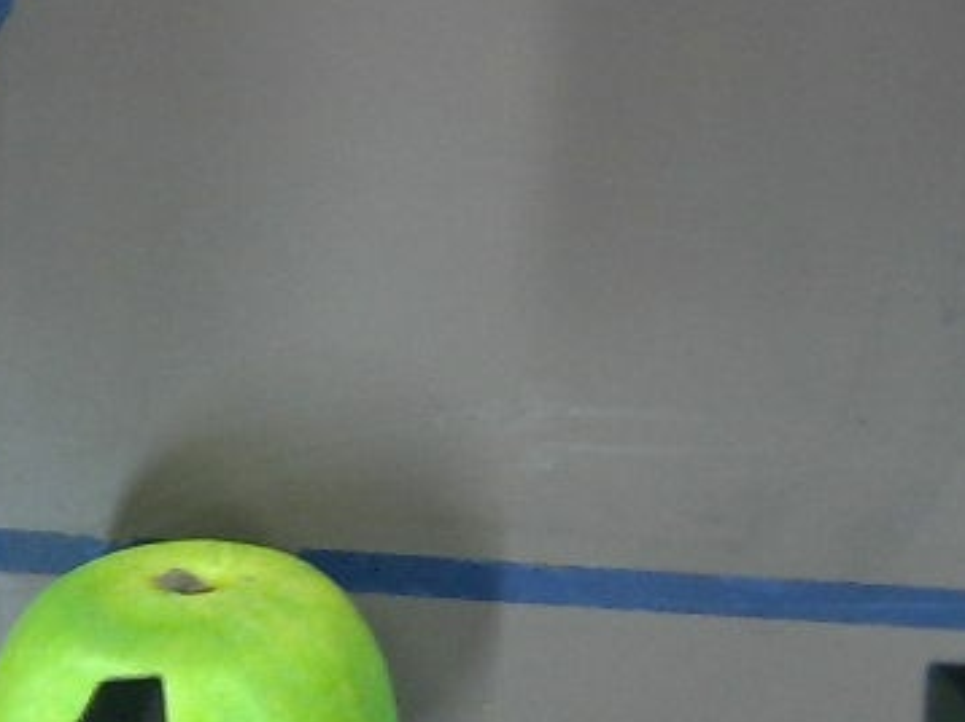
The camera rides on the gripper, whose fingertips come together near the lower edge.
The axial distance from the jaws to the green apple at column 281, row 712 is 0.06 m.
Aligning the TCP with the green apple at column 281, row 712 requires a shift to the left.
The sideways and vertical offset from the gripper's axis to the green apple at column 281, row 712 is 0.04 m to the left and 0.03 m down.
